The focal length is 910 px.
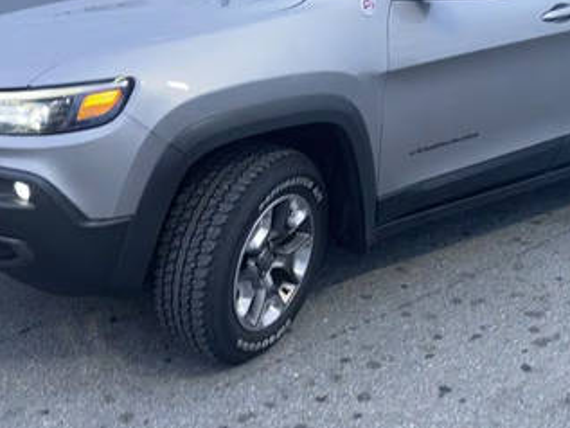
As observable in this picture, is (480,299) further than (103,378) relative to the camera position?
Yes

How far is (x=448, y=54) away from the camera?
3.33m

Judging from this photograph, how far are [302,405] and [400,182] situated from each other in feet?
3.07

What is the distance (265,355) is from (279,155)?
74 cm

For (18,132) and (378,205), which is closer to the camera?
(18,132)

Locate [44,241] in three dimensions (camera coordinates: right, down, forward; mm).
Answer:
(-706, 82, 2620)

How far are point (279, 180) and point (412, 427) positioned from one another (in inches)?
35.2

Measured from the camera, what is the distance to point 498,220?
14.9ft

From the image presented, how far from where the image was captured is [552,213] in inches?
185

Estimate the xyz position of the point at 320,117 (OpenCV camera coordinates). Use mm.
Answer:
(117, -317, 2986)

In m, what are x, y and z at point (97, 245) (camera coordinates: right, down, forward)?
(-0.55, 0.09, 2.66)

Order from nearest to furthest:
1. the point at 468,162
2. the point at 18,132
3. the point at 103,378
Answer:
the point at 18,132 < the point at 103,378 < the point at 468,162

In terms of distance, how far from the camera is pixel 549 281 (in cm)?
393

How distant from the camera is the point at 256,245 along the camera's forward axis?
9.94ft

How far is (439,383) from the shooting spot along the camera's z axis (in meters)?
3.14

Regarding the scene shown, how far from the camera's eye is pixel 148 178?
265 centimetres

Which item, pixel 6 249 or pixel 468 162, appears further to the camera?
pixel 468 162

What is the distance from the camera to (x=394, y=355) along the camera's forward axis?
330 cm

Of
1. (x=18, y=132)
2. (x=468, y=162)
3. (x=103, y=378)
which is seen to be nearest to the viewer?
(x=18, y=132)

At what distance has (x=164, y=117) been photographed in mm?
2626

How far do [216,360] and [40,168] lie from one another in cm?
93

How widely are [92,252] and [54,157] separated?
1.03ft

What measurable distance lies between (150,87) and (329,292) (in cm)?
143
